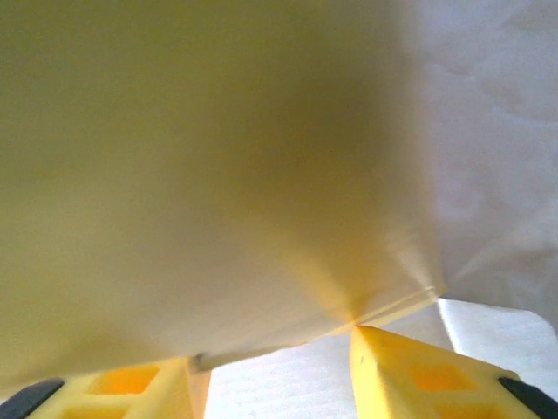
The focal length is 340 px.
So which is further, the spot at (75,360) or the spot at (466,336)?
the spot at (466,336)
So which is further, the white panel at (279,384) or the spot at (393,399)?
the white panel at (279,384)
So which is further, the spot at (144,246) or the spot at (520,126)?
the spot at (520,126)
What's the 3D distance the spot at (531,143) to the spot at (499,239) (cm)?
3 centimeters
